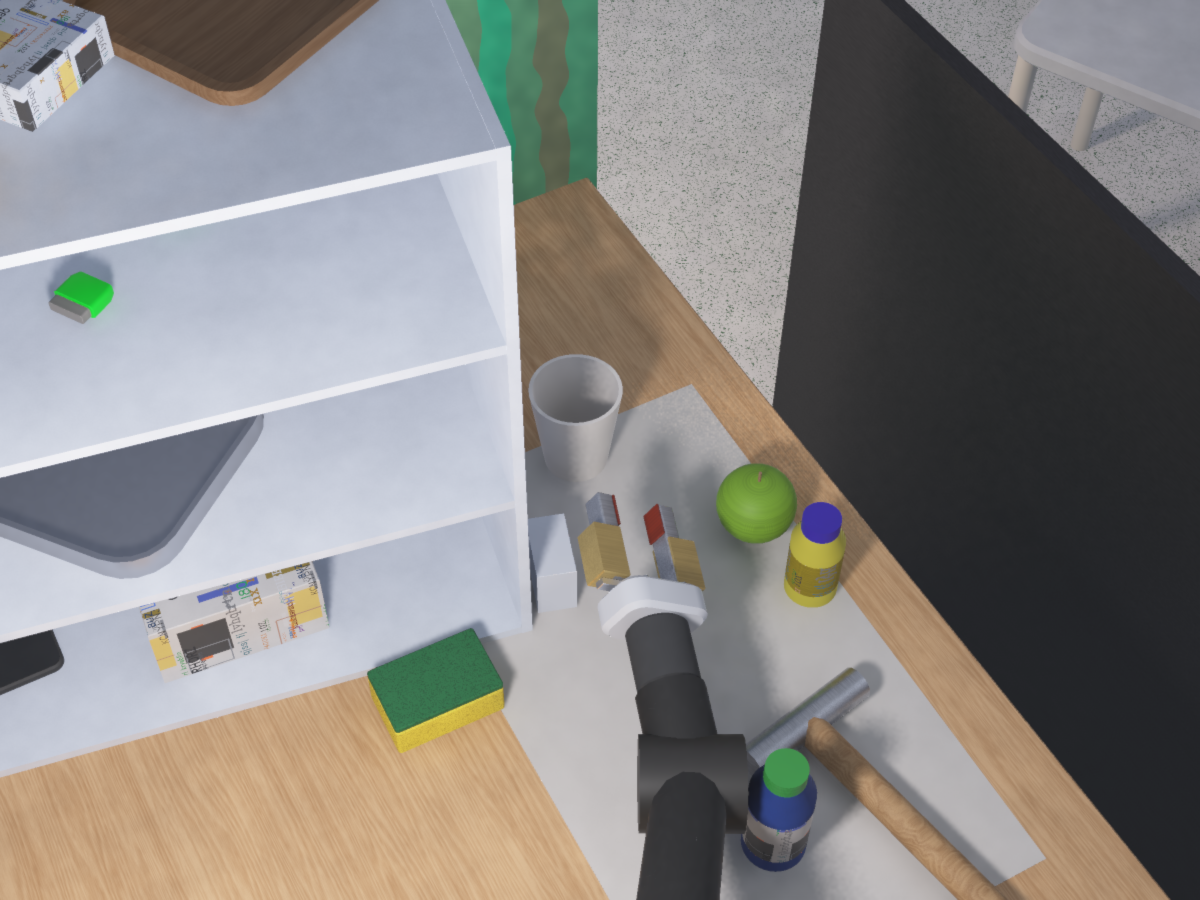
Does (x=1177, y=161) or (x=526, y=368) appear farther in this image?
(x=1177, y=161)

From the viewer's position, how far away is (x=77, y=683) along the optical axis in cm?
132.4

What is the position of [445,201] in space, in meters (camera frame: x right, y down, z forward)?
(-0.105, -0.168, 1.184)

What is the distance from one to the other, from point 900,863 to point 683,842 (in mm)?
227

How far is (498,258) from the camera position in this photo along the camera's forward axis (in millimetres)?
1053

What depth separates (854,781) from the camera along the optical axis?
1.262m

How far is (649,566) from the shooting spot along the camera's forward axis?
4.607 feet

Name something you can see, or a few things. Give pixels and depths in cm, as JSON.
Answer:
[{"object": "hammer", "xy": [868, 781], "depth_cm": 125.7}, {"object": "cup", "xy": [575, 401], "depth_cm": 146.1}]

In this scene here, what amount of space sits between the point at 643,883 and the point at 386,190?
0.489 metres

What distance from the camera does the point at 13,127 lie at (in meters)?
0.984

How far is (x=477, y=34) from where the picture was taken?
58.70 inches

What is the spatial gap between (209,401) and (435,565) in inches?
14.18

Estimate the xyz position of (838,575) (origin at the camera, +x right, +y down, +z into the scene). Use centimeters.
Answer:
(18.6, 9.8, 136.2)

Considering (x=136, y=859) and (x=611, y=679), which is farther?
(x=611, y=679)

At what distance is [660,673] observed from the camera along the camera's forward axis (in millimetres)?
1214

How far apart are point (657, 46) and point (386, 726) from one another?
6.192 feet

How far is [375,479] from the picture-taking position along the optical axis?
124.1cm

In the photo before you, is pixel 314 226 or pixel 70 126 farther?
pixel 314 226
